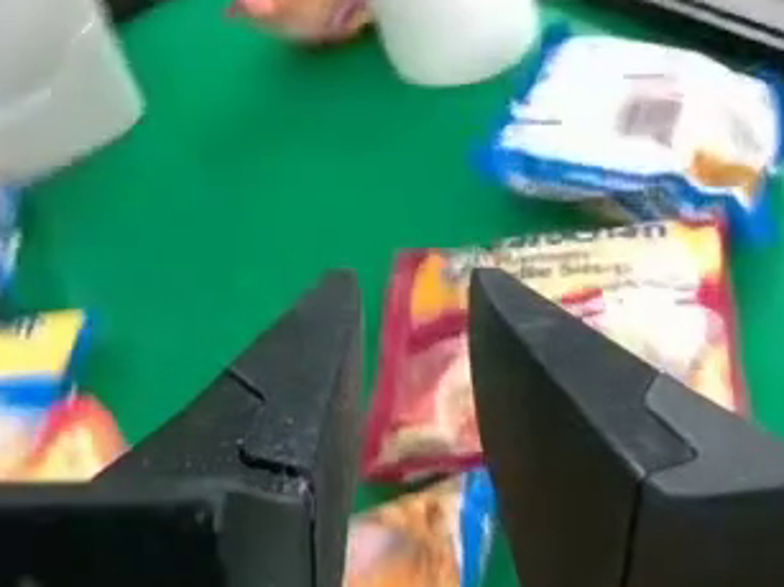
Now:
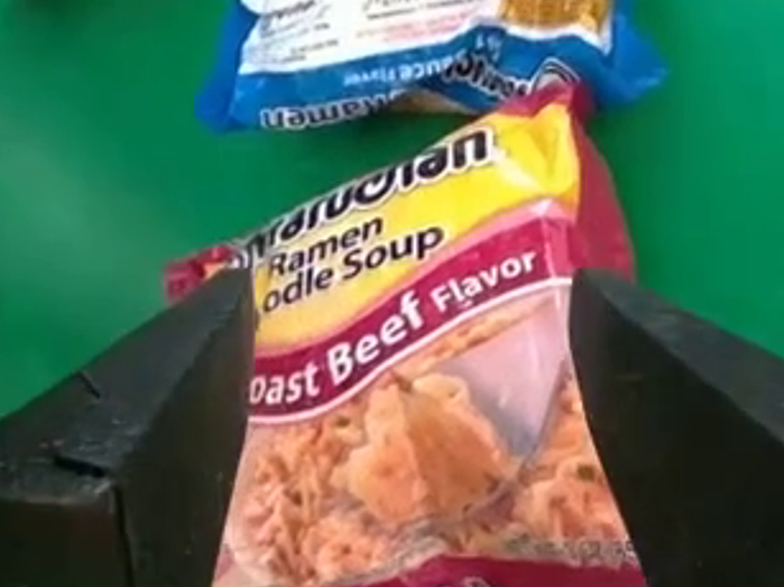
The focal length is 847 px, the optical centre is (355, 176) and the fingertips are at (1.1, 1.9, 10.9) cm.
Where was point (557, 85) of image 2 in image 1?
[711, 220]
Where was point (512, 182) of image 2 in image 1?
[681, 254]
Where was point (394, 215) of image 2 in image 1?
[599, 252]
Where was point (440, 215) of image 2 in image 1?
[631, 259]
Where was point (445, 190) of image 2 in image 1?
[636, 247]
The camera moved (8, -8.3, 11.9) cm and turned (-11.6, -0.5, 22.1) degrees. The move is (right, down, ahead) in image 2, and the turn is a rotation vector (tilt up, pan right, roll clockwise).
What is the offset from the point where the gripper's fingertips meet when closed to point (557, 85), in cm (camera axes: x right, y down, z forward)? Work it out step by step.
In image 1: (711, 220)
Lens distortion: small
Corrected for the turn = (711, 220) rotated by (11.6, 0.5, -22.1) degrees = (686, -92)
Disparity in y = -92 - 85 = -177 px
Pixels from centre = -92 - 176 = -268 px
Depth = (focal length × move down - pixels from centre × move ahead) / disparity = (847 × (-8.3) - (-268) × 11.9) / (-177) = (-7030.1 - (-3189.2)) / (-177) = -3840.9 / (-177) = 21.7 cm
Right of the camera = (x - centre x) × depth / focal length = (557 - 355) × 21.7 / 847 = 5.2 cm
Down from the camera = (y - centre y) × depth / focal length = (85 - 176) × 21.7 / 847 = -2.3 cm
From the fingertips = (right, down, depth) - fingertips = (5.2, -2.3, 21.7) - (1.1, 1.9, 10.9) = (4.1, -4.2, 10.8) cm
Between the fingers? no
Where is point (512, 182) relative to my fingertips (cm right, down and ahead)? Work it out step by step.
In image 1: (681, 254)
Lens distortion: small
Corrected for the turn = (681, 254) rotated by (11.6, 0.5, -22.1) degrees = (667, -47)
Disparity in y = -47 - 182 = -229 px
Pixels from centre = -47 - 176 = -223 px
Depth = (focal length × move down - pixels from centre × move ahead) / disparity = (847 × (-8.3) - (-223) × 11.9) / (-229) = (-7030.1 - (-2653.7)) / (-229) = -4376.4 / (-229) = 19.1 cm
Right of the camera = (x - centre x) × depth / focal length = (512 - 355) × 19.1 / 847 = 3.5 cm
Down from the camera = (y - centre y) × depth / focal length = (182 - 176) × 19.1 / 847 = 0.1 cm
From the fingertips = (right, down, depth) - fingertips = (3.5, 0.1, 19.1) - (1.1, 1.9, 10.9) = (2.4, -1.8, 8.2) cm
Between the fingers? no
